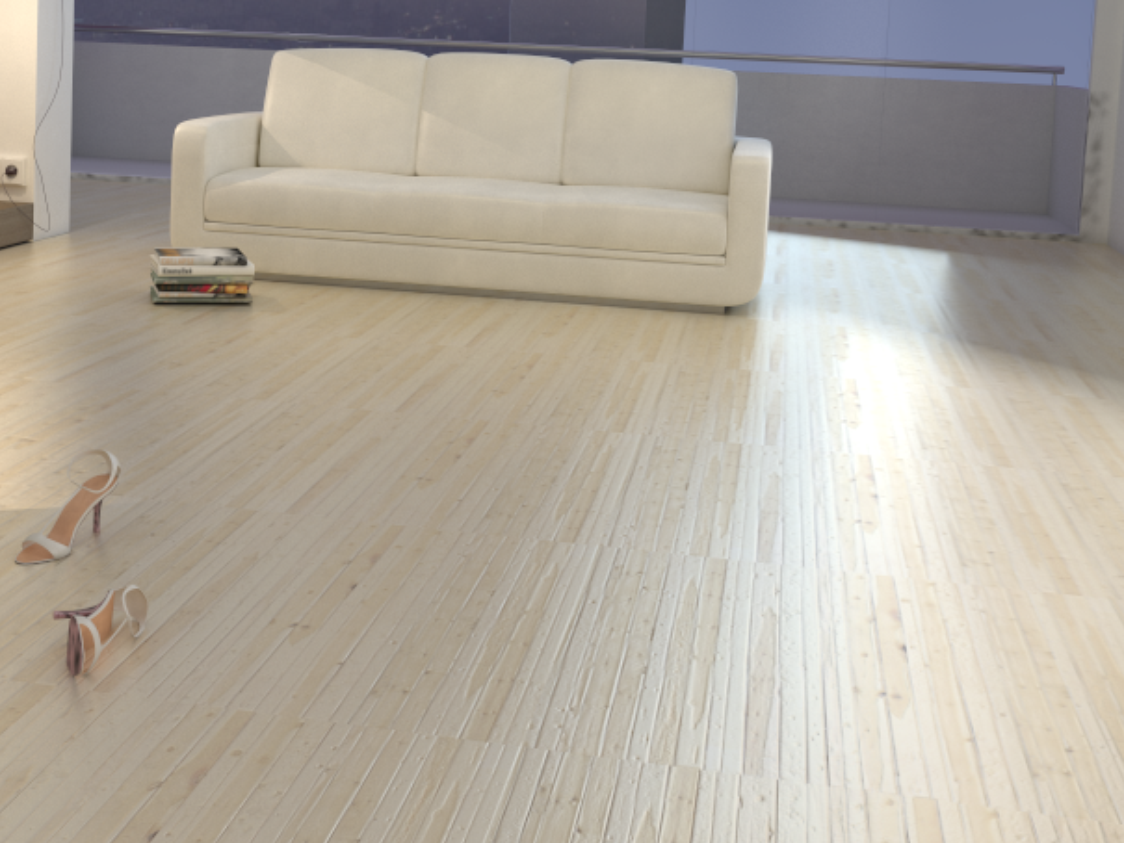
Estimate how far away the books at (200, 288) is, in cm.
558.3
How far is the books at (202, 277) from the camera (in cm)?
558.0
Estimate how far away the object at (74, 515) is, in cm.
293.9
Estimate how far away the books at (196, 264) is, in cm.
557.7
